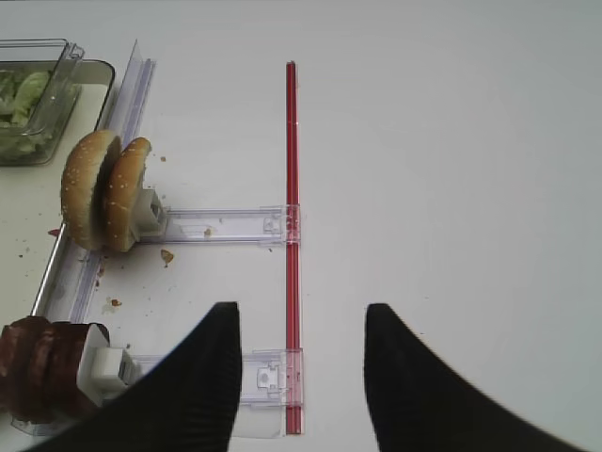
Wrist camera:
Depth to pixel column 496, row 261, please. Around 341 millimeters
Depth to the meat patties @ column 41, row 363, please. Around 235 millimeters
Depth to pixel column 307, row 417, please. Around 278 millimeters
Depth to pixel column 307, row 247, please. Around 345 millimeters
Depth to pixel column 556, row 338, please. Around 307 millimeters
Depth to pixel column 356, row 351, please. Around 290 millimeters
